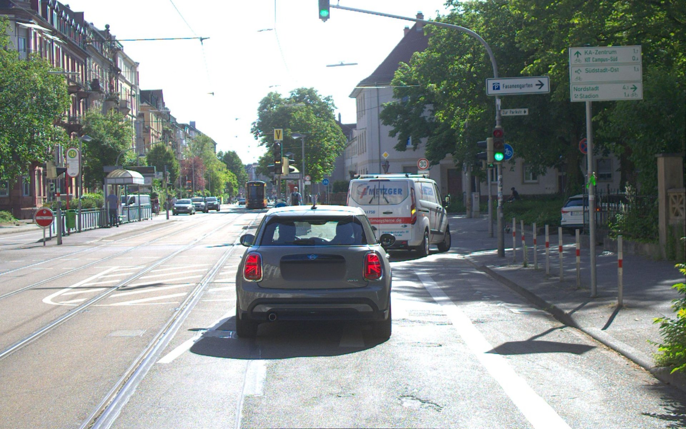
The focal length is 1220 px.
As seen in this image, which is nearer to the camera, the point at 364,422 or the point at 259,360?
the point at 364,422

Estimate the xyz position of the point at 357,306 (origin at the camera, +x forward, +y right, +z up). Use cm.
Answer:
(1248, 17, -98)

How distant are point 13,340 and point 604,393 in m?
6.32

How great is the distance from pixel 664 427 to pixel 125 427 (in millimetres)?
3542

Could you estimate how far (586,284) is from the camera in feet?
61.7

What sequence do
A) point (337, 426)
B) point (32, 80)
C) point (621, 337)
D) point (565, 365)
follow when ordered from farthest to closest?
1. point (32, 80)
2. point (621, 337)
3. point (565, 365)
4. point (337, 426)

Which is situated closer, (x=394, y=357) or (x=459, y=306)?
(x=394, y=357)

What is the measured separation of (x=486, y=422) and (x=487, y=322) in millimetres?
6810

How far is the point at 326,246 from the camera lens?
497 inches

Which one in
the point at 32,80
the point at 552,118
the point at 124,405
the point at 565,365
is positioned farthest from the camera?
the point at 32,80

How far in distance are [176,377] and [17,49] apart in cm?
6988

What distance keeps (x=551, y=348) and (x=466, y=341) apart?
962 millimetres

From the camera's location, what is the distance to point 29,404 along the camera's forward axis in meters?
8.77

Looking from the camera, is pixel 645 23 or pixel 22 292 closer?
pixel 22 292

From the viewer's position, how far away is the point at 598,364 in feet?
37.4

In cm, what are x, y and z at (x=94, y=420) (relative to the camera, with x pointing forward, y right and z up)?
(819, -165, -140)

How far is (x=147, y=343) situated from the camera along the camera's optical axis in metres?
12.2

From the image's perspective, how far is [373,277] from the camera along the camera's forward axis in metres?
12.2

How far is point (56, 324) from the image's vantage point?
47.3ft

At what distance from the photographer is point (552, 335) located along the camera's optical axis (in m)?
13.5

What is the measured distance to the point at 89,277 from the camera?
22442 mm

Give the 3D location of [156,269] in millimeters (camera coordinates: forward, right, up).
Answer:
(24399, -3667, -1173)

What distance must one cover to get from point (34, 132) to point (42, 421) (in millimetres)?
65833
